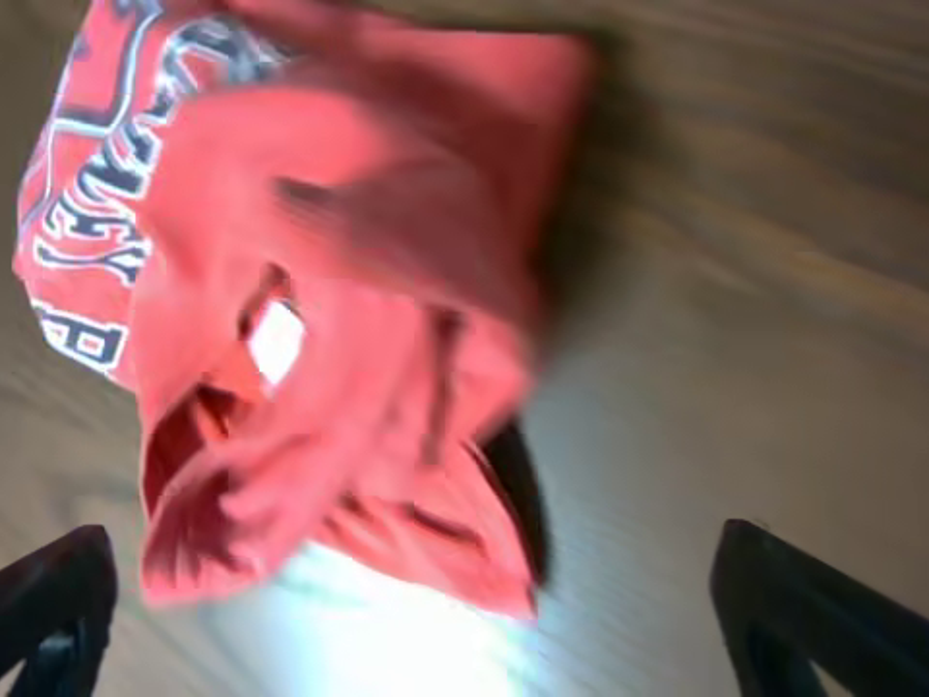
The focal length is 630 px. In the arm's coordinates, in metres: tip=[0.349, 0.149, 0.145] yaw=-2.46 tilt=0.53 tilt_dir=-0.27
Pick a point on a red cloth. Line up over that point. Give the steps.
Red cloth: pixel (318, 173)
Where the gripper would land: (540, 434)
Error right in the image ≈ -0.052 m
Error up in the image ≈ 0.083 m
Image right, in the arm's axes = (cos(yaw), sin(yaw)) = (cos(-2.46), sin(-2.46)) = (-0.777, -0.630)
Image up, in the arm's axes = (-sin(yaw), cos(yaw)) = (0.630, -0.777)
Move = error right × image right + error up × image up = -0.052 × (-0.777, -0.630) + 0.083 × (0.630, -0.777) = (0.093, -0.032) m
Target = tip + move = (0.349, 0.149) + (0.093, -0.032) = (0.442, 0.117) m
Distance to move = √(0.093² + (-0.032)²) = 0.098 m
Lined up already (within 0.02 m)? 0.098 ≥ 0.02, so no
